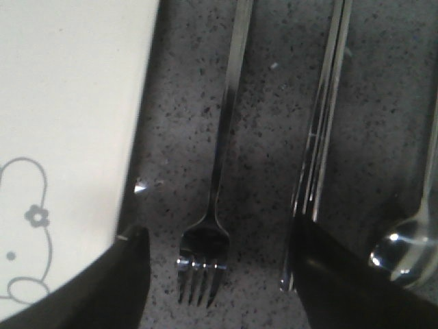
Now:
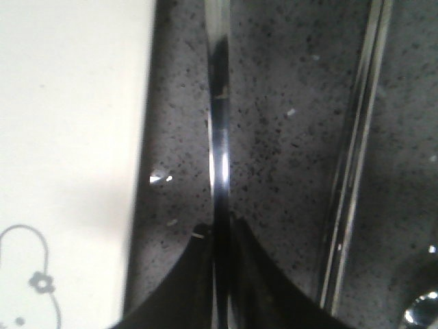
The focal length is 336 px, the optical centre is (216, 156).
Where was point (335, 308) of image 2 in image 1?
hidden
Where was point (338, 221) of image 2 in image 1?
[314, 166]
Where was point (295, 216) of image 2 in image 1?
[277, 160]
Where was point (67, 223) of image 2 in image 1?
[67, 158]
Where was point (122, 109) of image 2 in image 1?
[125, 54]
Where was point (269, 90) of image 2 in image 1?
[257, 46]
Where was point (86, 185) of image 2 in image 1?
[88, 123]
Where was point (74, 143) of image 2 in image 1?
[79, 83]
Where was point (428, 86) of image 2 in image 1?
[390, 50]
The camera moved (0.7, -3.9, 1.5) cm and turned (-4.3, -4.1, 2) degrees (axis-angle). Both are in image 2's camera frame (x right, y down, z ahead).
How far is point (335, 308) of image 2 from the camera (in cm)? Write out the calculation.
In image 1: hidden, so can't triangulate
Depth ≈ 16.0 cm
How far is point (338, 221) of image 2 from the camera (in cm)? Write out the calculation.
In image 1: (314, 166)
Lens distortion: small
Corrected for the turn = (314, 166) rotated by (4.3, 4.1, -2) degrees = (341, 137)
Shift in y = 137 − 221 = -84 px
Pixels from centre = 137 − 156 = -19 px
Depth = (focal length × move down − pixels from centre × move ahead) ÷ shift = (336 × (-3.9) − (-19) × 1.5) ÷ (-84) = (-1310.4 − (-28.5)) ÷ (-84) = -1281.9 ÷ (-84) = 15.3 cm
